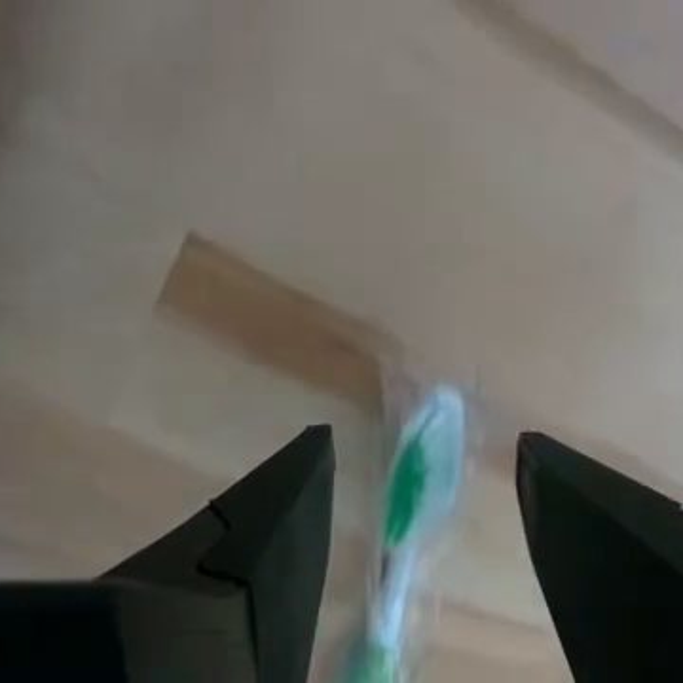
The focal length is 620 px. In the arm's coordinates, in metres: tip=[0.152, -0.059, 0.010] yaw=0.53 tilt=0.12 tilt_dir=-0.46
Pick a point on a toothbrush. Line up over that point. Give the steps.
Toothbrush: pixel (410, 499)
Where the gripper would land: (414, 407)
Error right in the picture ≈ 0.000 m
Error up in the picture ≈ -0.022 m
Picture right, in the arm's axes = (cos(yaw), sin(yaw)) = (cos(0.53), sin(0.53)) = (0.863, 0.506)
Picture up, in the arm's axes = (-sin(yaw), cos(yaw)) = (-0.506, 0.863)
Move = error right × picture right + error up × picture up = 0.000 × (0.863, 0.506) + (-0.022) × (-0.506, 0.863) = (0.011, -0.019) m
Goal = tip + move = (0.152, -0.059) + (0.011, -0.019) = (0.163, -0.078) m
Length of the move = √(0.011² + (-0.019)²) = 0.022 m
Lined up before the move (within 0.02 m)? 0.022 ≥ 0.02, so no
